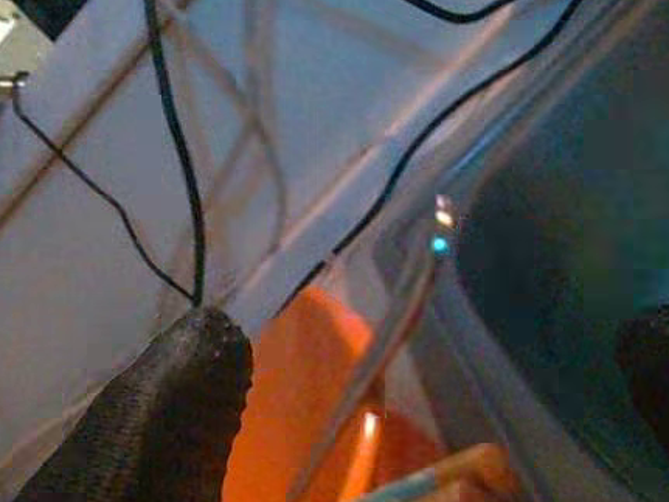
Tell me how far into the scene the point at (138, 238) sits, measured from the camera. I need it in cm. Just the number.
47.8
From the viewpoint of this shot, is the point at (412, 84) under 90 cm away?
Yes
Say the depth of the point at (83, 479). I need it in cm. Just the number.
6.6
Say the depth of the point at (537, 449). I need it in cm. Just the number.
17.9
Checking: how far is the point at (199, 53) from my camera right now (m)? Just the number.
0.438
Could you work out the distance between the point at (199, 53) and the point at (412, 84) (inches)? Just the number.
5.9
